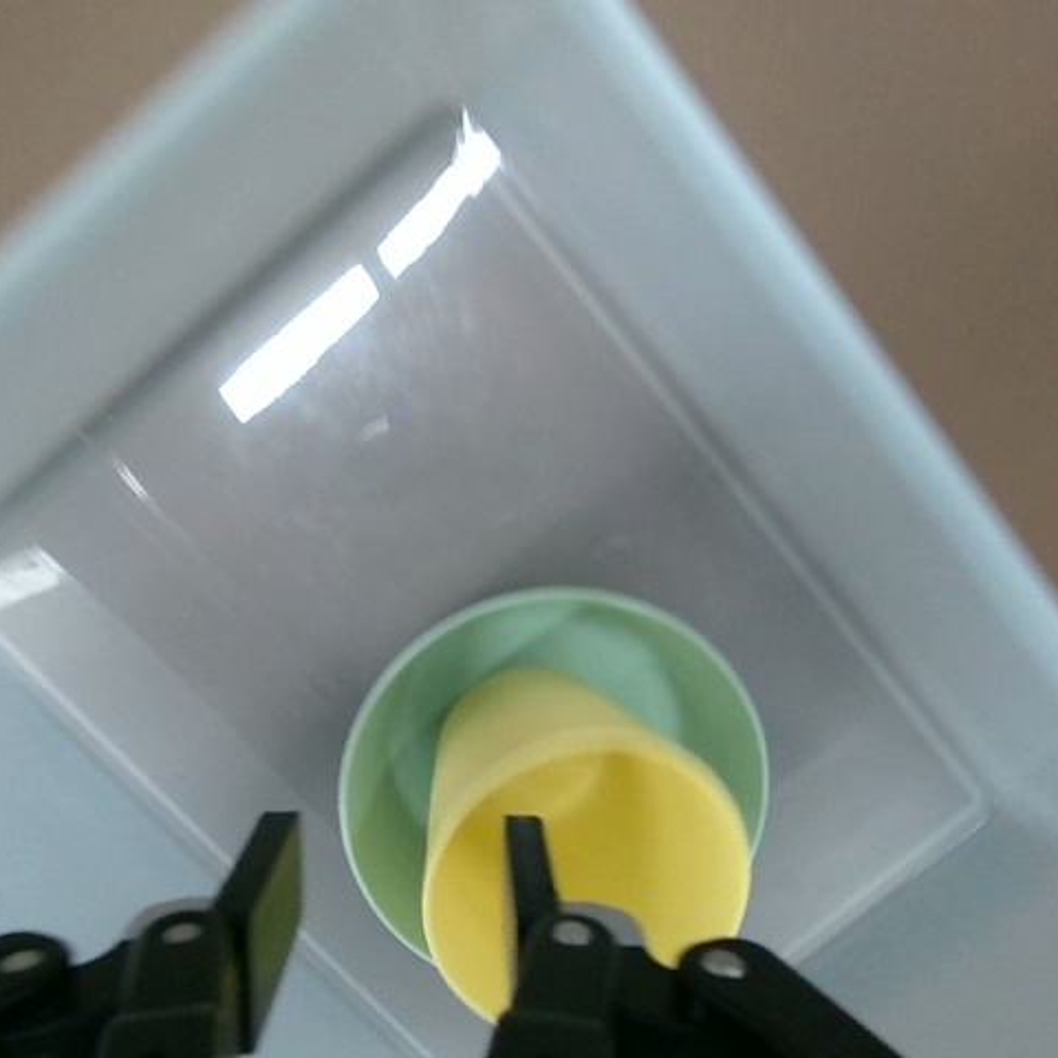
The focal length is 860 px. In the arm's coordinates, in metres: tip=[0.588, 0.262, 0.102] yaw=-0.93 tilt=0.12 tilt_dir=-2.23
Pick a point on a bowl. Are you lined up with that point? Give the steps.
Bowl: at (402, 761)
Going straight down, the gripper lands at: (410, 664)
Gap right in the image ≈ -0.005 m
Gap up in the image ≈ -0.035 m
Image right, in the arm's axes = (cos(yaw), sin(yaw)) = (cos(-0.93), sin(-0.93)) = (0.598, -0.802)
Image up, in the arm's axes = (-sin(yaw), cos(yaw)) = (0.802, 0.598)
Move = gap right · image right + gap up · image up = -0.005 · (0.598, -0.802) + (-0.035) · (0.802, 0.598) = (-0.031, -0.017) m
Goal = tip + move = (0.588, 0.262) + (-0.031, -0.017) = (0.557, 0.245) m
Distance to move = √((-0.031)² + (-0.017)²) = 0.035 m
Lined up (within 0.02 m)? 0.035 ≥ 0.02, so no
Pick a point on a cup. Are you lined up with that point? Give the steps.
Cup: at (589, 829)
Going straight down, the gripper lands at: (410, 664)
Gap right in the image ≈ 0.055 m
Gap up in the image ≈ -0.052 m
Image right, in the arm's axes = (cos(yaw), sin(yaw)) = (cos(-0.93), sin(-0.93)) = (0.598, -0.802)
Image up, in the arm's axes = (-sin(yaw), cos(yaw)) = (0.802, 0.598)
Move = gap right · image right + gap up · image up = 0.055 · (0.598, -0.802) + (-0.052) · (0.802, 0.598) = (-0.009, -0.075) m
Goal = tip + move = (0.588, 0.262) + (-0.009, -0.075) = (0.579, 0.187) m
Distance to move = √((-0.009)² + (-0.075)²) = 0.076 m
Lined up (within 0.02 m)? 0.076 ≥ 0.02, so no
